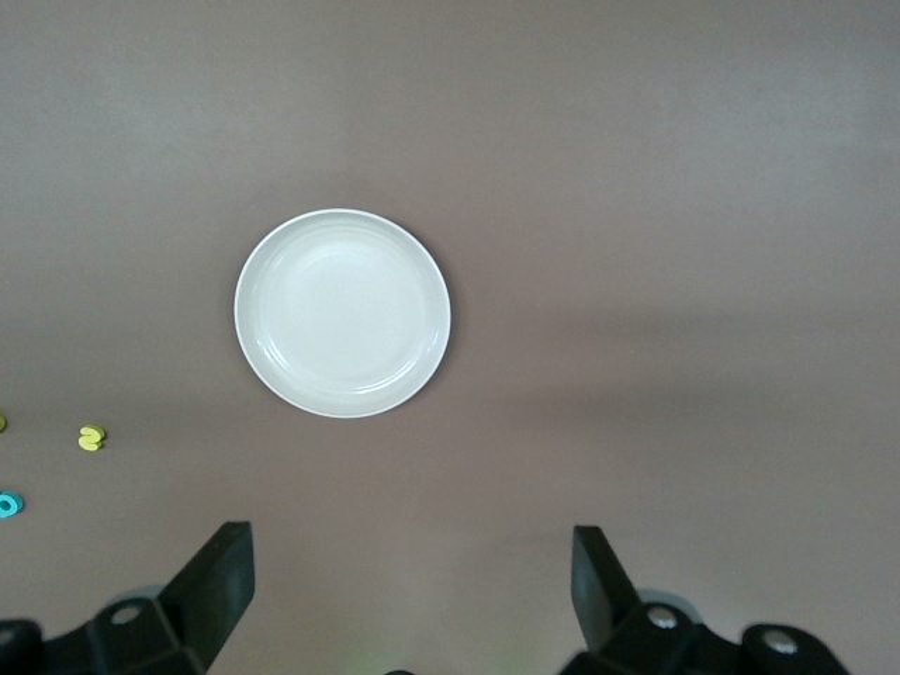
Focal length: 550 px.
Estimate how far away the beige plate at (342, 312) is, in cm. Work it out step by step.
Actual span ≈ 20.0 cm
Edges: (234, 314), (450, 314)
Span in pixels = 450 − 234 = 216 px
Depth = focal length × actual span ÷ span in pixels = 550 × 20.0 ÷ 216 = 50.9 cm
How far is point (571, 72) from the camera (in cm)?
48.2
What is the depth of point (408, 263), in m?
0.51
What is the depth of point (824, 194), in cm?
51.6
